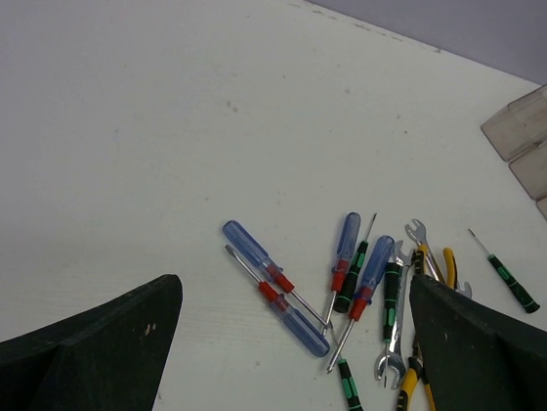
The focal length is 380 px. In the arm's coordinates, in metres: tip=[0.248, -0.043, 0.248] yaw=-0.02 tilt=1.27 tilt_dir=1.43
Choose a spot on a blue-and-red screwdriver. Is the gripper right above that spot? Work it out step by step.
Blue-and-red screwdriver: pixel (375, 269)
Spot straight below the gripper: (213, 344)
Gap right in the image ≈ 0.183 m
Gap up in the image ≈ 0.092 m
Image right, in the arm's axes = (cos(yaw), sin(yaw)) = (cos(-0.02), sin(-0.02)) = (1.000, -0.020)
Image up, in the arm's axes = (-sin(yaw), cos(yaw)) = (0.020, 1.000)
Move = gap right × image right + gap up × image up = 0.183 × (1.000, -0.020) + 0.092 × (0.020, 1.000) = (0.185, 0.088) m
Target = tip + move = (0.248, -0.043) + (0.185, 0.088) = (0.433, 0.045) m
Length of the move = √(0.185² + 0.088²) = 0.205 m
Lined up (within 0.02 m)? 0.205 ≥ 0.02, so no
